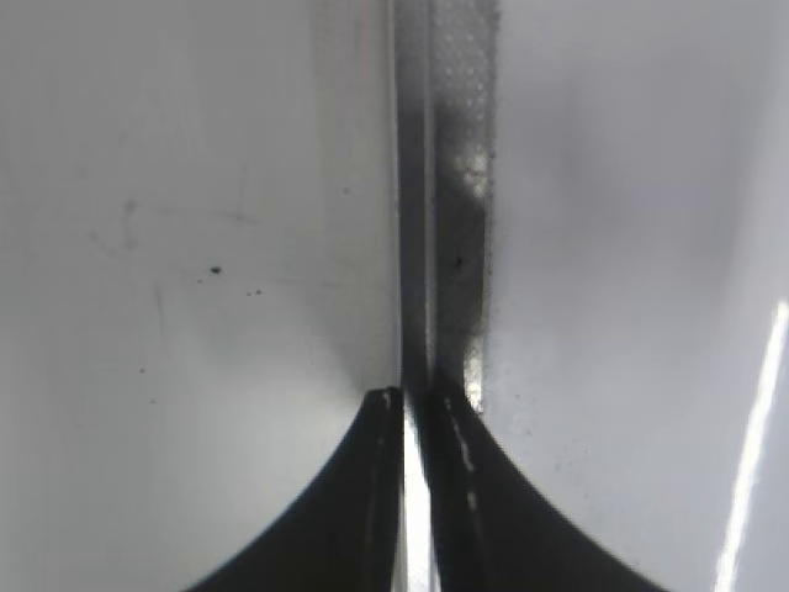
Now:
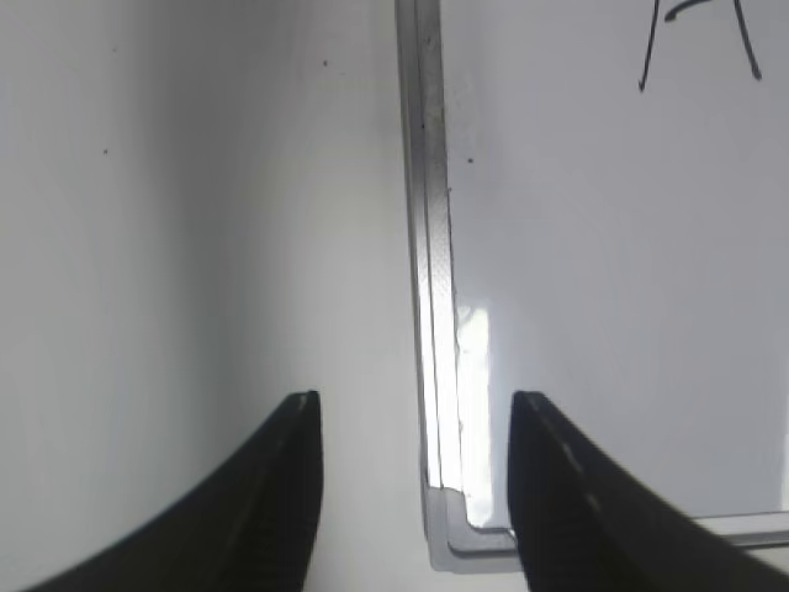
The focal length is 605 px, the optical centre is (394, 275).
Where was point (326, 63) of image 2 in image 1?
[217, 293]
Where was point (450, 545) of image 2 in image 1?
out of view
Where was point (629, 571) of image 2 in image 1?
on the gripper
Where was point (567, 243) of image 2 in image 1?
out of view
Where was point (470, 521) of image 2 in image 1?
out of view
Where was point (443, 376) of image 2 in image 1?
out of view
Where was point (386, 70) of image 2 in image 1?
[361, 310]
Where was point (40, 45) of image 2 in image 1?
out of view
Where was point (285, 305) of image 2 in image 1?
out of view
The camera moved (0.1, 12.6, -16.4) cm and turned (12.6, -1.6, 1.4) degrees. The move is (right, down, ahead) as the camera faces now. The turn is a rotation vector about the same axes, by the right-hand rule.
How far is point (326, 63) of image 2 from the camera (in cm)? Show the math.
Same point in image 1: (217, 293)
Lens distortion: small
With the camera's turn undone = (217, 293) rotated by (-12.6, 1.6, -1.4) degrees = (232, 433)
Shift in y = 433 − 63 = 370 px
Pixels from centre = 433 − 275 = 158 px
Depth = (focal length × move down − pixels from centre × move ahead) ÷ shift = (605 × 12.6 − 158 × (-16.4)) ÷ 370 = (7623 − (-2591.2)) ÷ 370 = 10214.2 ÷ 370 = 27.6 cm
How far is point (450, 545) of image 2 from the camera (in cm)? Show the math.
Same point in image 1: out of view, so can't triangulate
Depth by eye ≈ 30.5 cm
